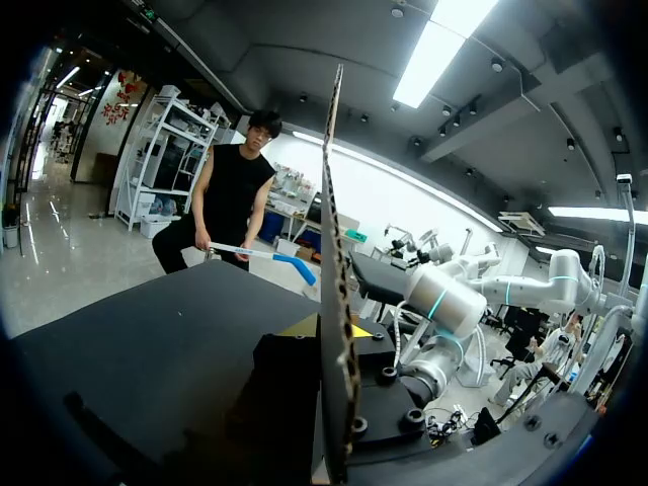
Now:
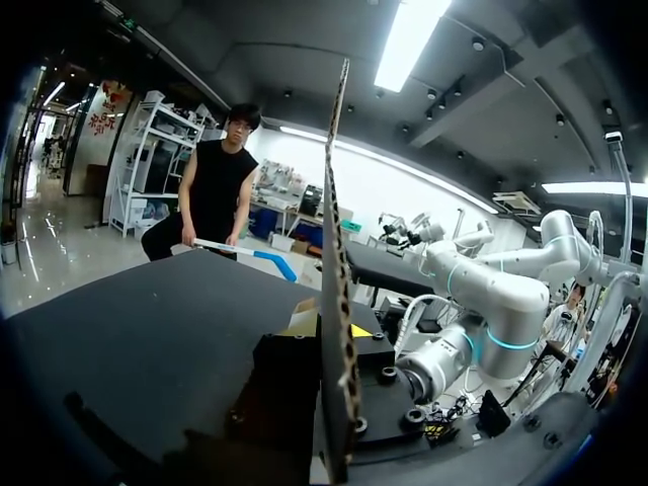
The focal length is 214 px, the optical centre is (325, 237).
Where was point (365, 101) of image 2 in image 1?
[380, 113]
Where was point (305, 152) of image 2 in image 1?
[316, 159]
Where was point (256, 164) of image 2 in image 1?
[273, 172]
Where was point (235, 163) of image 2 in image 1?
[252, 170]
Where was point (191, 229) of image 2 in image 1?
[205, 233]
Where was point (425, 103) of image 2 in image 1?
[440, 119]
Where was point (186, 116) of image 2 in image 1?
[201, 114]
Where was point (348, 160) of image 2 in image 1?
[360, 170]
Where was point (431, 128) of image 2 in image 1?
[443, 144]
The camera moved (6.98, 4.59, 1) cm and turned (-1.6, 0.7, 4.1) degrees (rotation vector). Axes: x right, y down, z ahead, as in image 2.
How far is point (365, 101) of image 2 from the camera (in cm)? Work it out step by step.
In image 1: (380, 113)
Lens distortion: too large to triangulate
Depth by eye ≈ 356.0 cm
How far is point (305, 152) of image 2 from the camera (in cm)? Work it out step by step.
In image 1: (316, 159)
Lens distortion: small
With the camera's turn undone = (316, 159) rotated by (1.6, -0.7, -4.1) degrees = (307, 153)
Disparity in x = 307 - 305 = 2 px, too small to triangulate
Depth by eye ≈ 484.3 cm
